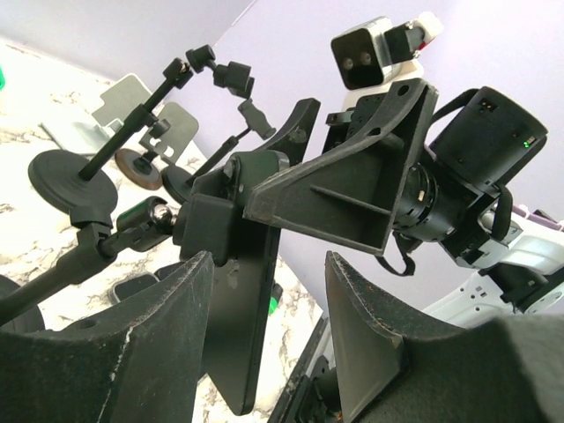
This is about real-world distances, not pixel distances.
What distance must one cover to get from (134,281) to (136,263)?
0.05m

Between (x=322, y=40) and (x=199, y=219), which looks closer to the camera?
(x=199, y=219)

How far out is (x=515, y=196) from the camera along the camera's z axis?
727mm

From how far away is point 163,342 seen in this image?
3.37 inches

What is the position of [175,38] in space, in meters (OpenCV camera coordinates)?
(-0.256, -0.416, 0.802)

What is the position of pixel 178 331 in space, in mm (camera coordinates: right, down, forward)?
(-30, 33, 97)

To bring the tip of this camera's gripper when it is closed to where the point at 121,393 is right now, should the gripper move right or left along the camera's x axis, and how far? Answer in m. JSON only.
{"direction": "left", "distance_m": 0.024}

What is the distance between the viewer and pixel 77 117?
0.57 meters

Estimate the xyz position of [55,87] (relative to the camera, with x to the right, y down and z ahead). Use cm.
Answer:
(-38.7, -21.6, 57.5)

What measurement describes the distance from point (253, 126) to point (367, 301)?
22.55 inches

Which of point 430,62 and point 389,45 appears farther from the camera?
point 430,62

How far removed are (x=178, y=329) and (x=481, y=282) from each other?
514 mm

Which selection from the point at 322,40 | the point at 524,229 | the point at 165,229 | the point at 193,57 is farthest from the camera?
the point at 322,40

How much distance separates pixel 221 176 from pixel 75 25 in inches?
23.92

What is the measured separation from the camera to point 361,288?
9.9 centimetres

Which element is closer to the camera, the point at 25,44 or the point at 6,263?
the point at 6,263

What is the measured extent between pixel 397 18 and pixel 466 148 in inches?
26.14

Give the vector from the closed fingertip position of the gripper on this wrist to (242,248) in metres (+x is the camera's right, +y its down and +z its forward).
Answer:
(-0.017, 0.000, 0.045)

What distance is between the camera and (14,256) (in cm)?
33.4

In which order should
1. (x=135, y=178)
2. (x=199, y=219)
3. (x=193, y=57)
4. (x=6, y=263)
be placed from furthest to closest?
(x=135, y=178), (x=193, y=57), (x=6, y=263), (x=199, y=219)

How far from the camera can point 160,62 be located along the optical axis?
0.84 metres

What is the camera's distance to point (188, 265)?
0.404 ft

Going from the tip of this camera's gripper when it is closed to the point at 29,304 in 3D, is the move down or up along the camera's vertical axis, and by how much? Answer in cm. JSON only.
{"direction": "down", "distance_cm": 4.5}

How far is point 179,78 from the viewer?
40.7 centimetres

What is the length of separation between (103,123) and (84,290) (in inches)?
11.02

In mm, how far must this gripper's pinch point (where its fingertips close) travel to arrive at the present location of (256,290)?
36

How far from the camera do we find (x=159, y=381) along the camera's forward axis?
0.08m
